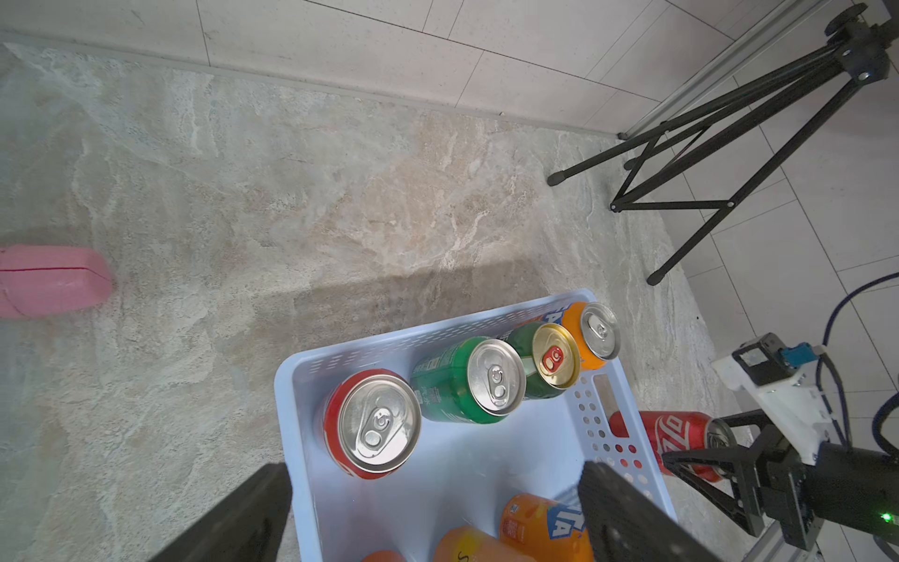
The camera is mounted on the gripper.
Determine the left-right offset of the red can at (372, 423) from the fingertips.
From here, 38 millimeters left.

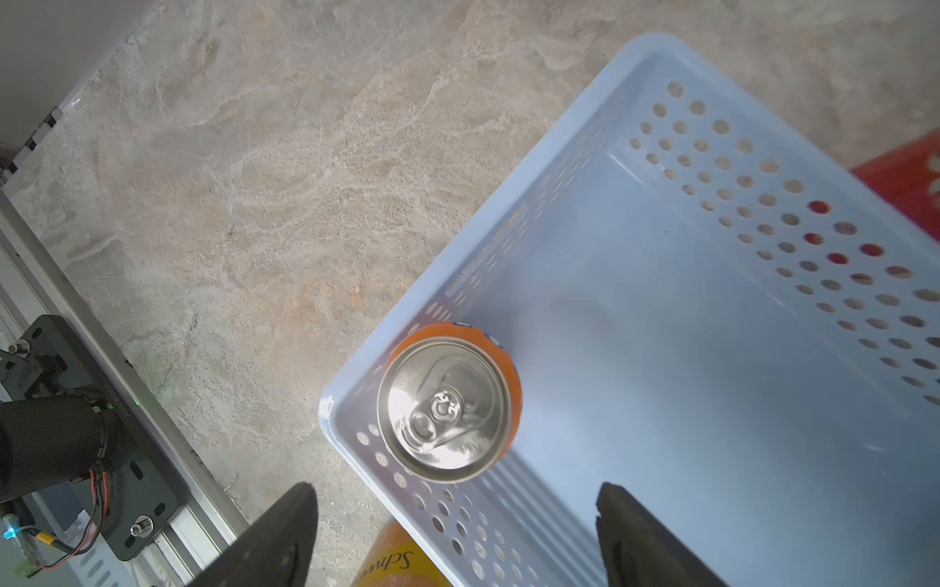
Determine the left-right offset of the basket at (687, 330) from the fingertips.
From here, 160 millimeters right.

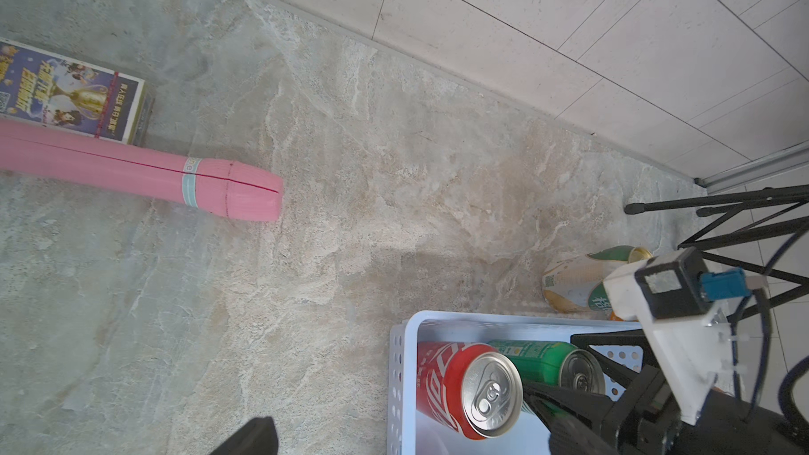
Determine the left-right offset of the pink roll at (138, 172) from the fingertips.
From here, 201 millimeters left.

